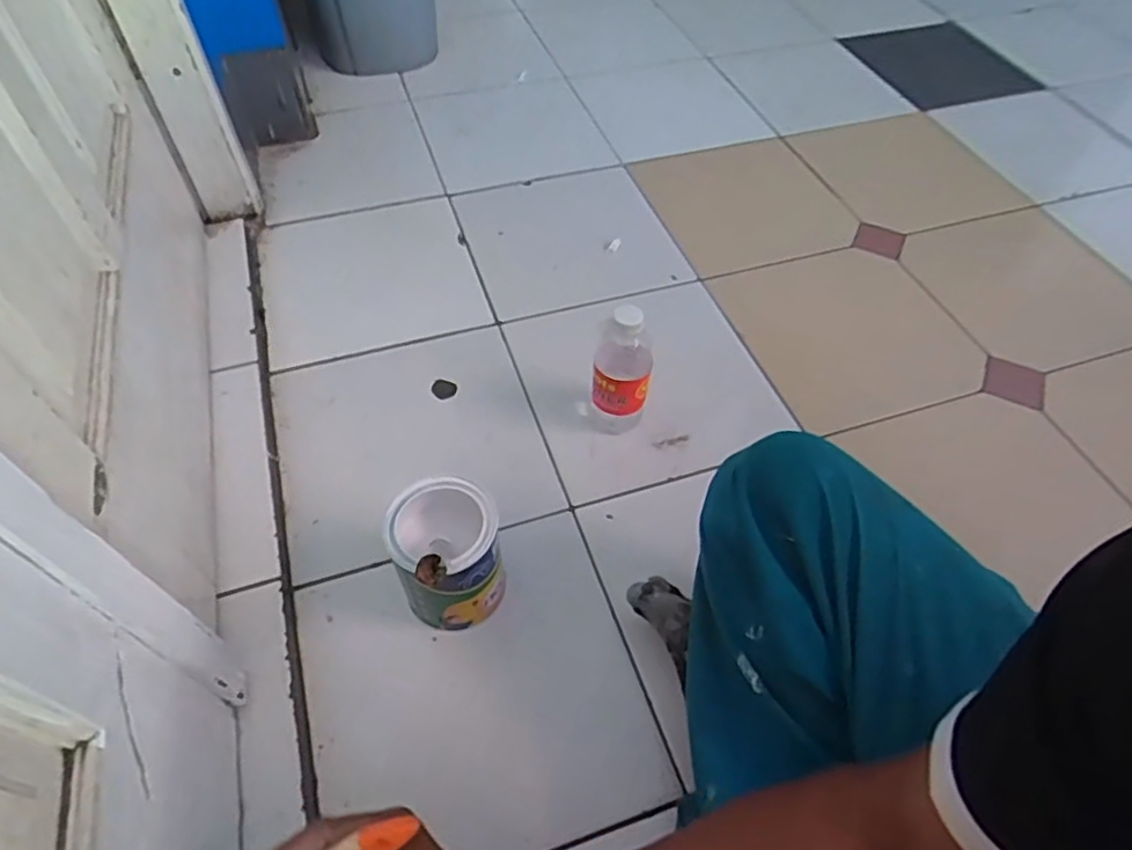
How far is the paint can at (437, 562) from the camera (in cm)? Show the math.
Endpoints: (444, 476), (445, 630)
Real size: about 14.3 cm
Size in the image = sqrt((445 - 444)^2 + (630 - 476)^2) = 154 px
Focal length: about 700 px
Distance = focal length * real size / size in the image = 700 * 14.3 / 154 = 65.0 cm
